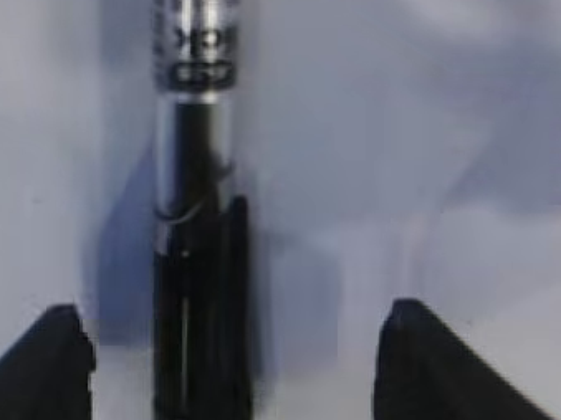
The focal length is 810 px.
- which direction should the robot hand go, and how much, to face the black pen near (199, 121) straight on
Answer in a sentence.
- Adjust 0.1 inches to the left and 1.3 inches up.
